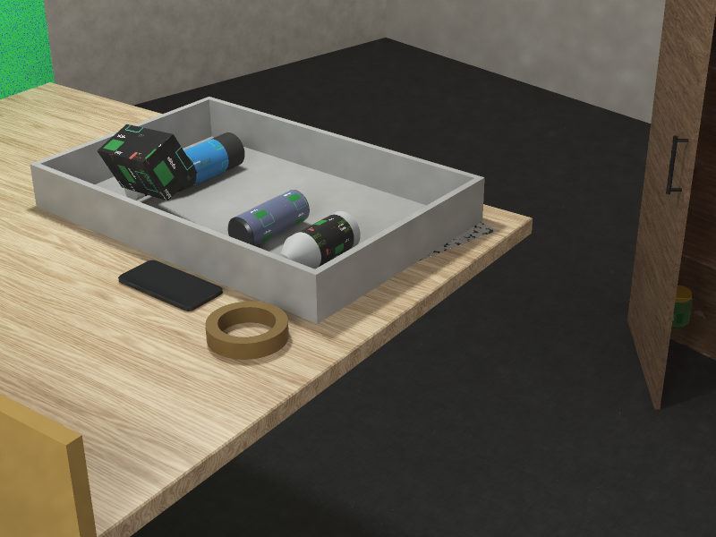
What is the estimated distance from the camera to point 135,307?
1.590m

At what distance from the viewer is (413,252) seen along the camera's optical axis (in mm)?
1686

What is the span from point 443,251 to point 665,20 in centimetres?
148.8

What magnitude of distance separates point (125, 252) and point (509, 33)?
3.767 m

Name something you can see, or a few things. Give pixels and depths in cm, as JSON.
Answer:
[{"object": "bottle", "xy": [322, 240], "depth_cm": 165.1}]

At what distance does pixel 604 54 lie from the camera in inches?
190.50

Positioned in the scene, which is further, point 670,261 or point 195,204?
point 670,261

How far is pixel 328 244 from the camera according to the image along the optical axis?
5.432 feet

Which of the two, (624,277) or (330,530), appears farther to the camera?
(624,277)

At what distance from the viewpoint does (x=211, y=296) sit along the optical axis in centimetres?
160.2

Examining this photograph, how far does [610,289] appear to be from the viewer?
11.621 ft

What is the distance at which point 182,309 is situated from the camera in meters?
1.581

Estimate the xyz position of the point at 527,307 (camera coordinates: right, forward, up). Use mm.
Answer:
(505, 3449, -116)

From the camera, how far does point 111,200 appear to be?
174.0 centimetres

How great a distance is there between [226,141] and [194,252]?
0.363 metres

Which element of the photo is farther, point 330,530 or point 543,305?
point 543,305

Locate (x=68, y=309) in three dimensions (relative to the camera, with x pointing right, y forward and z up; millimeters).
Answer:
(-397, 1587, -56)

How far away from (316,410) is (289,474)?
10.63 inches
